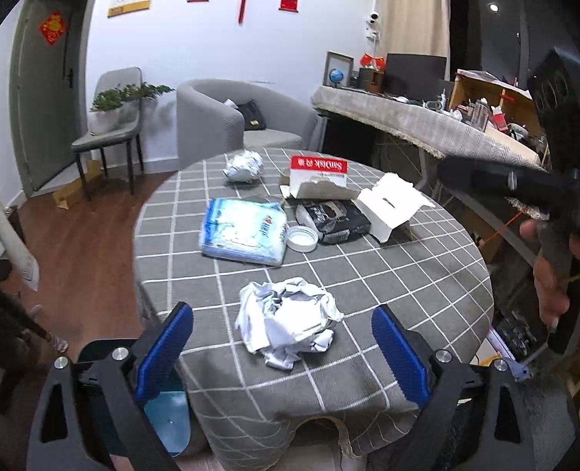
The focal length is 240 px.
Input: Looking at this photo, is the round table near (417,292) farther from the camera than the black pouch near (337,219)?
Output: No
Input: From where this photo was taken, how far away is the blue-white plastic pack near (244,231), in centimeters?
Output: Approximately 20.1 centimeters.
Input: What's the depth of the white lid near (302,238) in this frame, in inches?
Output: The camera is 9.1 inches from the white lid near (302,238).
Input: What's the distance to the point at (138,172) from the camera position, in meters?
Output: I'd estimate 1.455 meters.
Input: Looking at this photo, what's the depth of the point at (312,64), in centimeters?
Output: About 143.0 centimeters from the camera.
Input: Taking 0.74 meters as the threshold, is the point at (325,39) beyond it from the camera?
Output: Yes
